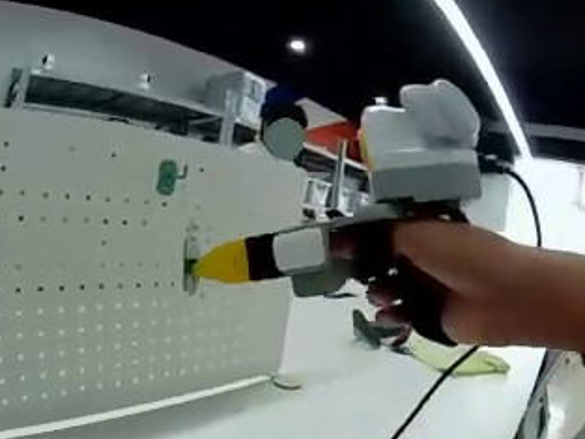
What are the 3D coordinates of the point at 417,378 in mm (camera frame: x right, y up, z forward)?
(268, -319, 747)

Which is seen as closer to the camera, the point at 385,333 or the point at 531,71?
the point at 385,333

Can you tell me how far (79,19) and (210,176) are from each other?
2905 mm

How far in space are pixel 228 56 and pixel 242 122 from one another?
1.035 metres

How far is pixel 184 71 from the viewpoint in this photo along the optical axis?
3255mm

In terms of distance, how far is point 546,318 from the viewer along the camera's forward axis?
0.556 feet

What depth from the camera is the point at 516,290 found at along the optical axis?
0.584ft

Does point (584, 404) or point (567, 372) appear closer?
point (584, 404)

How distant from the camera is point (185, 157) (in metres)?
0.502

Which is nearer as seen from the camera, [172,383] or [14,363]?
[14,363]

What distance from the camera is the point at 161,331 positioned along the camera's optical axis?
19.24 inches

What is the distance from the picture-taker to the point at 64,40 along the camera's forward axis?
2.403 m

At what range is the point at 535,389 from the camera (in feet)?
2.478

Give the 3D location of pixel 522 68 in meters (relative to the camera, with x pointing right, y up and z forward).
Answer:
(2.288, 1.628, 3.284)

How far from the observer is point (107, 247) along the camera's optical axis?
0.427 meters

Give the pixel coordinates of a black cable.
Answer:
(427, 404)

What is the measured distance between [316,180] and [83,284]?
3.515m

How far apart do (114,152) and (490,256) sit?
1.320 ft
